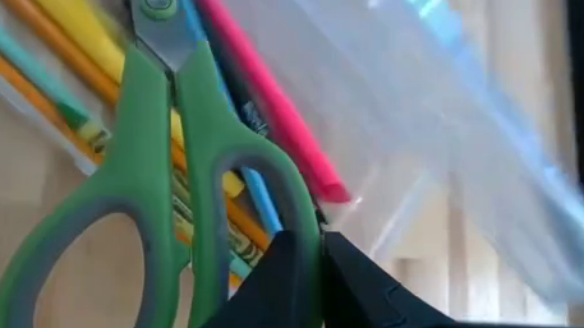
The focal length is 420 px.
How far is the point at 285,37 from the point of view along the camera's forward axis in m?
0.233

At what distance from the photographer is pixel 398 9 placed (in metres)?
0.277

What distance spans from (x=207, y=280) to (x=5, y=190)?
0.377 ft

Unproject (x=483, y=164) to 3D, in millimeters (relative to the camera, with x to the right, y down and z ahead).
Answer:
(130, 0, 289)

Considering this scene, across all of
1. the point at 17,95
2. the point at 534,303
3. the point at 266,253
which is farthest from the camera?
the point at 534,303

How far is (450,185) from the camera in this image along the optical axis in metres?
0.271

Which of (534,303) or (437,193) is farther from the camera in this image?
(534,303)

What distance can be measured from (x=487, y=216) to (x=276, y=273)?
0.243 m

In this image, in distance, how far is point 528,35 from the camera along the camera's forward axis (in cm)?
33.9

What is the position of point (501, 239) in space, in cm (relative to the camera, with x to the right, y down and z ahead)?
(14.0, 5.1, 28.4)

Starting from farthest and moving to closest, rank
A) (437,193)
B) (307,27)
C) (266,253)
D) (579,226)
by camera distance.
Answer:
(579,226) → (437,193) → (307,27) → (266,253)

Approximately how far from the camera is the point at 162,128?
0.351ft

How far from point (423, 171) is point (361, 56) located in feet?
0.264

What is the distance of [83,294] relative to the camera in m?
0.163

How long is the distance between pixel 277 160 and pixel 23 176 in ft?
0.389

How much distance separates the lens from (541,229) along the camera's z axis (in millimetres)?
305

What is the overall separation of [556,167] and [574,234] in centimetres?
5.2

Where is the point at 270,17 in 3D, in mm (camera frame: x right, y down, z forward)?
(-12, -81, 230)

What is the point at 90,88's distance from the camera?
7.05 inches

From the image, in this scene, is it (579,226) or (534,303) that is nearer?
(534,303)

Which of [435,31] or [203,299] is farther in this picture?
[435,31]

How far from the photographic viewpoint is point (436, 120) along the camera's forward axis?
10.84 inches

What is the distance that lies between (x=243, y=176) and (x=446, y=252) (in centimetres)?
14.3
